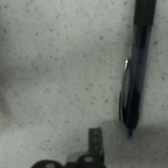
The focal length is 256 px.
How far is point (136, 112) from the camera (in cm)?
18.0
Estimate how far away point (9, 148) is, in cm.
20.5
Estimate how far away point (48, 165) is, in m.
0.12
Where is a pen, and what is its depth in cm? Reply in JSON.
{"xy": [139, 58], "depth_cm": 16.1}
